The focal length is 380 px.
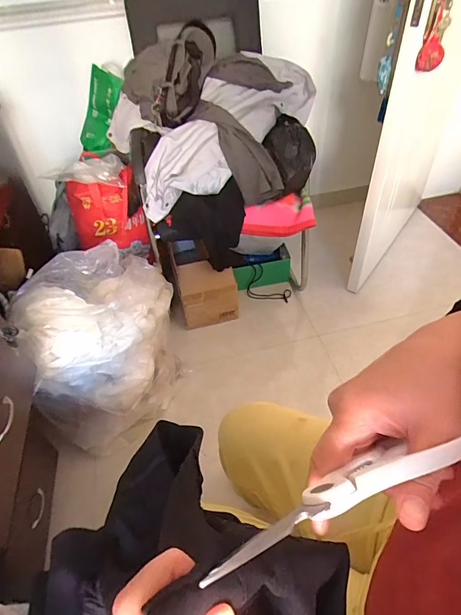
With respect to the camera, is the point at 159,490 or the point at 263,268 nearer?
the point at 159,490

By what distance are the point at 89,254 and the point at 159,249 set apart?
0.305 meters

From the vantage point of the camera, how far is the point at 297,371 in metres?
1.332

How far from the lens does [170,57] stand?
1.022 meters

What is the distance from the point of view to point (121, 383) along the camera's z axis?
940 mm

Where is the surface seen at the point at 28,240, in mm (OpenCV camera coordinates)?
(-601, -199, 1123)

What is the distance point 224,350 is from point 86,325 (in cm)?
58.2

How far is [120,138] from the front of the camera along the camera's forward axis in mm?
1188

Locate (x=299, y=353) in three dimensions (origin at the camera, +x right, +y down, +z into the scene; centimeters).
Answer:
(25.3, 16.8, 137.3)

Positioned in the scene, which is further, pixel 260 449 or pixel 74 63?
pixel 74 63

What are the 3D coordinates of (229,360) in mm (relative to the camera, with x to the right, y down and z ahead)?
(-5, 191, 1346)

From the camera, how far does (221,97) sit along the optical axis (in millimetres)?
1050

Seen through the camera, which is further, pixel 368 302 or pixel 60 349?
pixel 368 302

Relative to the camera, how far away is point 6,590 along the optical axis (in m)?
0.744

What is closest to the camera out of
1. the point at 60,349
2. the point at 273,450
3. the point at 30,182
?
the point at 273,450

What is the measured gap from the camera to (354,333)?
56.30 inches

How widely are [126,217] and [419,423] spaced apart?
1.157m

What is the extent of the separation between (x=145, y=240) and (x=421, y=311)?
110.1cm

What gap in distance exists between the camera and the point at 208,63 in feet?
3.403

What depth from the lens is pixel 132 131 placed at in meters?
1.140

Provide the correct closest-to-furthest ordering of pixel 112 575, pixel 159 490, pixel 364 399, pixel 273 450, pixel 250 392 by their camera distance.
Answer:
pixel 364 399, pixel 112 575, pixel 159 490, pixel 273 450, pixel 250 392

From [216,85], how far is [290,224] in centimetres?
44.5

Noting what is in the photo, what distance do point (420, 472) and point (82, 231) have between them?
1265 mm
